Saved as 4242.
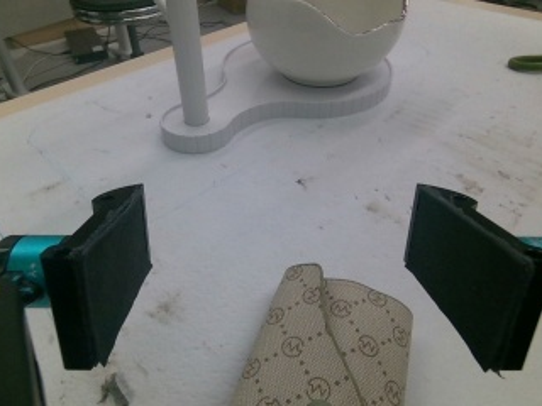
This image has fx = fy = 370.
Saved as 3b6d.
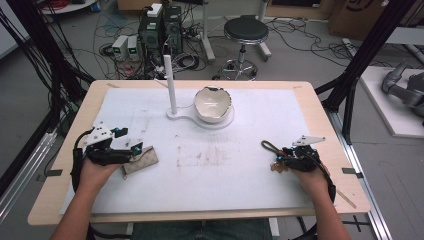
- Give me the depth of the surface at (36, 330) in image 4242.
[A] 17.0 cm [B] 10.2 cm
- A
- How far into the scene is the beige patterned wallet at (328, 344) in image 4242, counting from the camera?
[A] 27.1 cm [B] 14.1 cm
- B
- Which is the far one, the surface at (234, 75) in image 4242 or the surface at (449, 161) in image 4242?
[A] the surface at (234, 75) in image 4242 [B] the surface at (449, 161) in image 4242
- A
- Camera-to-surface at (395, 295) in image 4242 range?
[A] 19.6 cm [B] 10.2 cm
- A
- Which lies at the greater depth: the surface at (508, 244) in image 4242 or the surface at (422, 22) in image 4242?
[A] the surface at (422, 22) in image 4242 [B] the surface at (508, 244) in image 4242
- A
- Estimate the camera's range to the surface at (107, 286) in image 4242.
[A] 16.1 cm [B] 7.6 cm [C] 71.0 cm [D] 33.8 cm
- B
